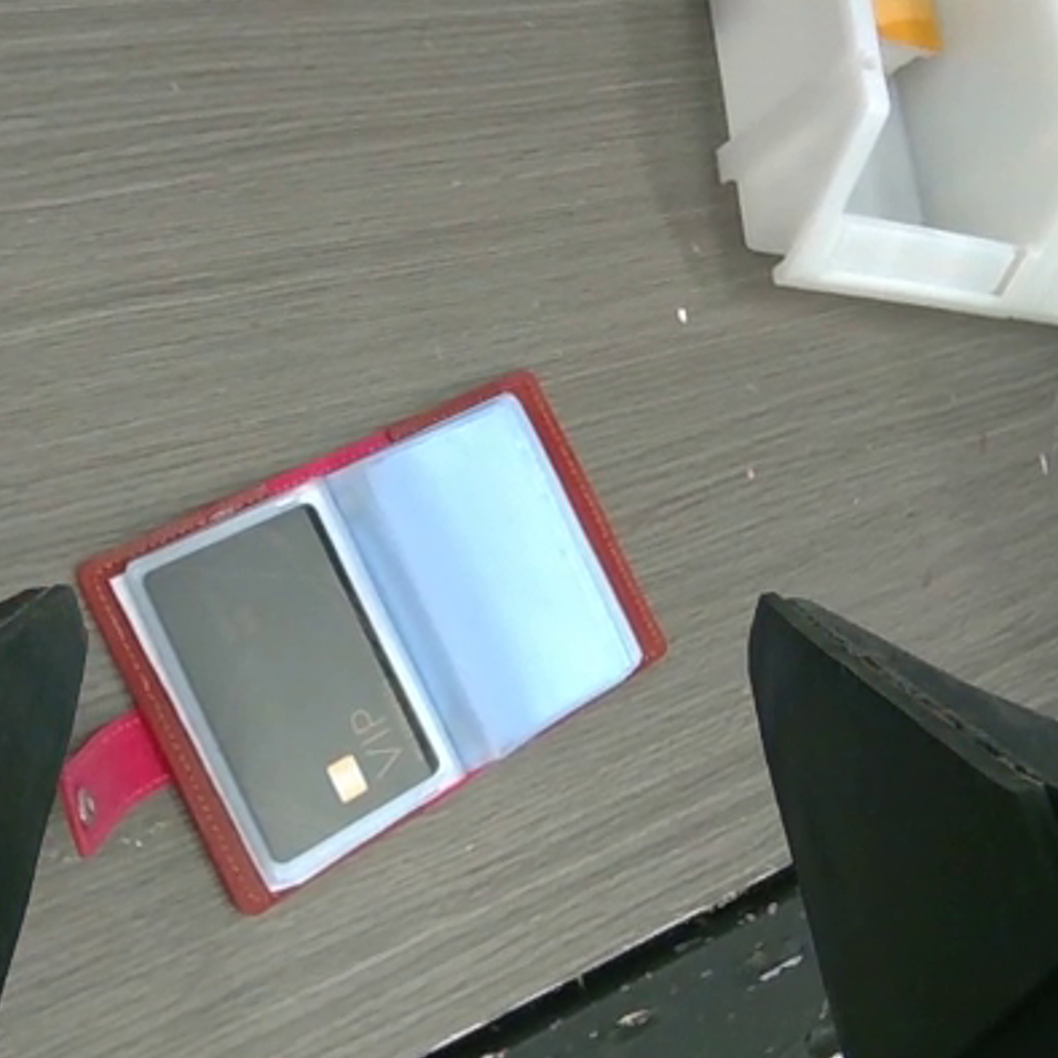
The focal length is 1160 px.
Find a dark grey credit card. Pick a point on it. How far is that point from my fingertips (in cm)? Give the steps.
Where the fingertips would meet: at (408, 615), depth ≈ 14.9 cm
Dark grey credit card: at (287, 676), depth ≈ 31.8 cm
Ahead = object depth − fingertip depth = 31.8 − 14.9 = 16.9 cm
Right of the fingertips ≈ -3.7 cm
Down from the fingertips ≈ 3.8 cm
Distance = √(ahead² + right² + down²) = √(16.9² + (-3.7)² + 3.8²) = 17.7 cm
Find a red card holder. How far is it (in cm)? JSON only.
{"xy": [137, 756], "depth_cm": 30.0}
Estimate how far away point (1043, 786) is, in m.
0.083
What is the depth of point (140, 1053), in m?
0.288
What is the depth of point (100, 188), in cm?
33.9
